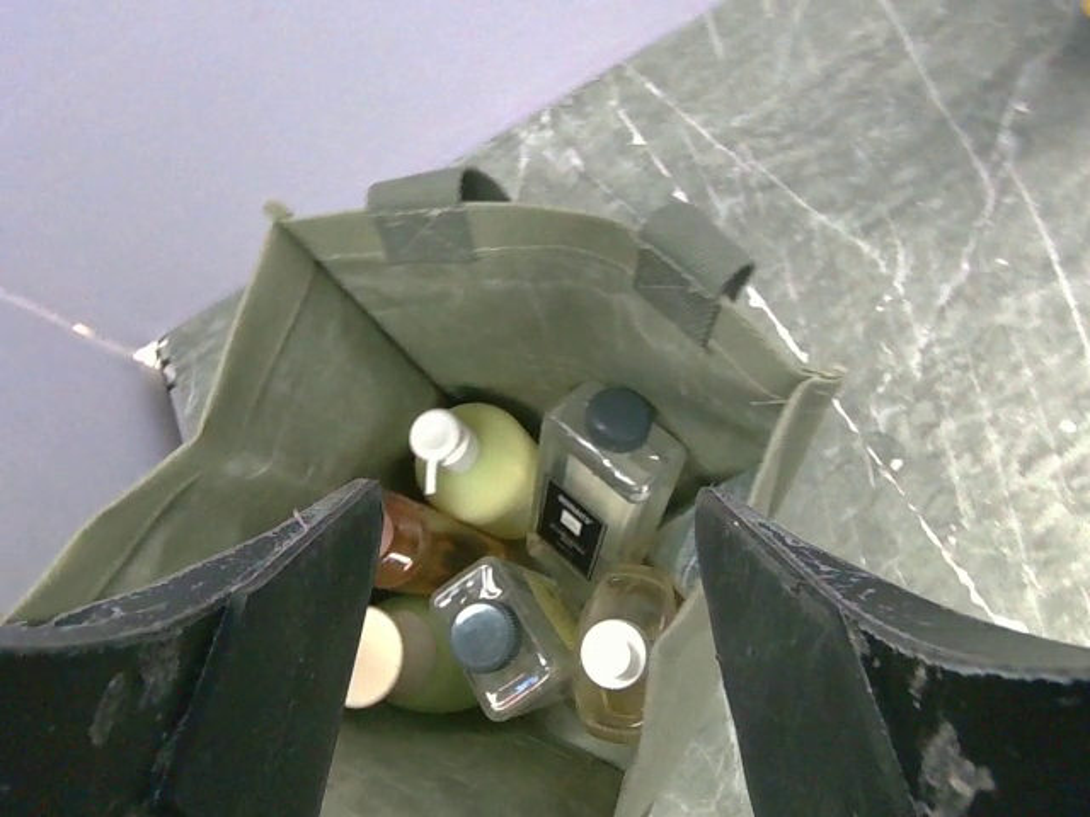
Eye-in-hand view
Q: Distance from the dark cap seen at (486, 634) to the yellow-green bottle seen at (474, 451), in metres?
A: approximately 0.115 m
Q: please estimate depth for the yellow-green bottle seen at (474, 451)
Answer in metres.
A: approximately 0.398 m
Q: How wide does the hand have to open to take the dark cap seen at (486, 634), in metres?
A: approximately 0.035 m
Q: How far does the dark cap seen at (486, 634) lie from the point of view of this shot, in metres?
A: approximately 0.320 m
